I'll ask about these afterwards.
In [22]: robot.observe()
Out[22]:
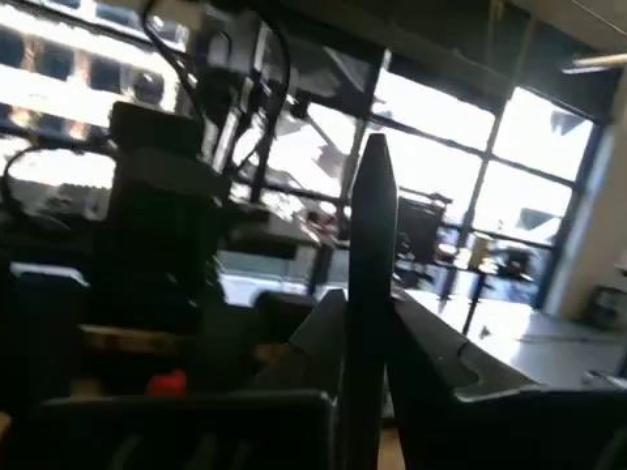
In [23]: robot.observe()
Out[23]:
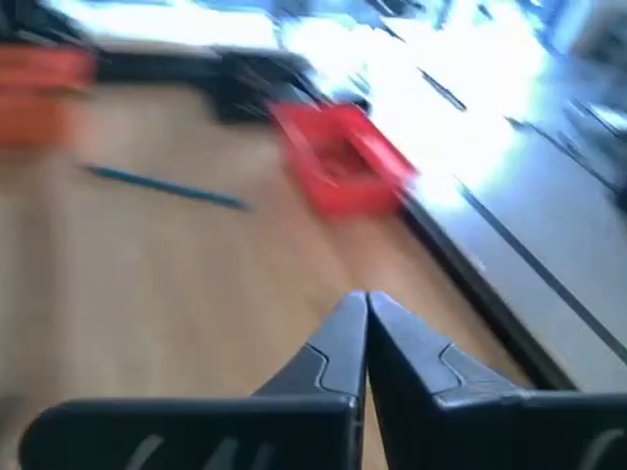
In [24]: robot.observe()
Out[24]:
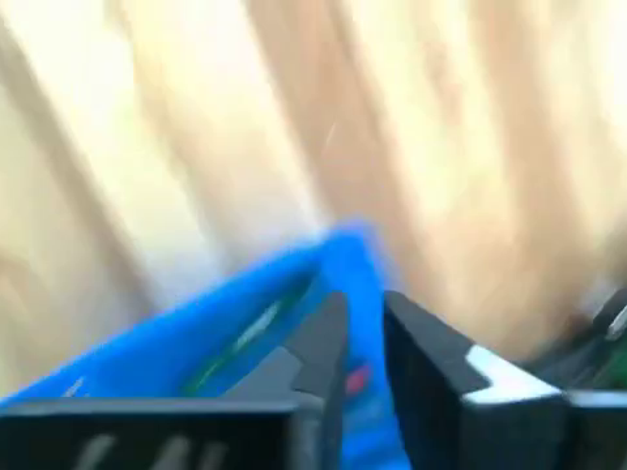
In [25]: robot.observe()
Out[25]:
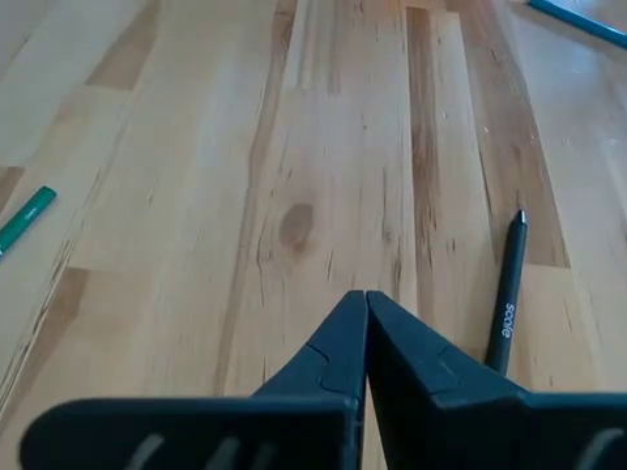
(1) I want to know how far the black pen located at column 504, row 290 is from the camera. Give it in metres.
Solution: 0.21 m
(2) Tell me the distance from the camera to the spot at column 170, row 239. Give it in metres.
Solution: 0.22 m
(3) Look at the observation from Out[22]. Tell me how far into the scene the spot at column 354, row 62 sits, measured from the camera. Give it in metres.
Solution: 3.40 m
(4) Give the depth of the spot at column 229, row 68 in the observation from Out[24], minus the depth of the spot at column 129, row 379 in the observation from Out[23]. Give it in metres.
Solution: -0.09 m
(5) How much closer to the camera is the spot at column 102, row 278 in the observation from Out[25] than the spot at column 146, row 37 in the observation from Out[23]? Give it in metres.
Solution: 0.45 m
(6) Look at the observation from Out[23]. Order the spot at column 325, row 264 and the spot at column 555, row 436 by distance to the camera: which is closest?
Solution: The spot at column 555, row 436
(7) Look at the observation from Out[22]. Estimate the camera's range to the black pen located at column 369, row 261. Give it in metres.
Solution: 0.09 m
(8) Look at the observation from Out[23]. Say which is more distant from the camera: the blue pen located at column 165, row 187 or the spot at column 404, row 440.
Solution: The blue pen located at column 165, row 187
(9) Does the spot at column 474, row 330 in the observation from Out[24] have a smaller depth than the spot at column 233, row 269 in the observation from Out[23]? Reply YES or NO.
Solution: YES
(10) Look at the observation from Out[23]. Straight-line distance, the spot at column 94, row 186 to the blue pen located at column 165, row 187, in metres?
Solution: 0.06 m
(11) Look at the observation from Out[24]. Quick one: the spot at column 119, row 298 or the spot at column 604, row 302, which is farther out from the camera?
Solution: The spot at column 604, row 302
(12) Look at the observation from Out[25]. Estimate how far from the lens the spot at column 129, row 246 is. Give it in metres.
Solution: 0.22 m
